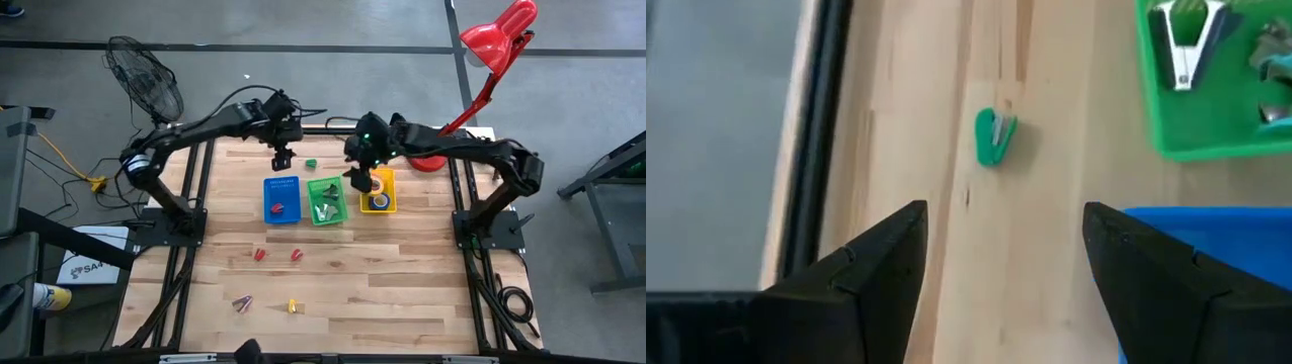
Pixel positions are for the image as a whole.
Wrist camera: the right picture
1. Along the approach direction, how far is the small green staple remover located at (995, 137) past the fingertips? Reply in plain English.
Close to 14.4 centimetres.
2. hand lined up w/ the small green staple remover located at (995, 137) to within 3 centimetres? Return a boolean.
True
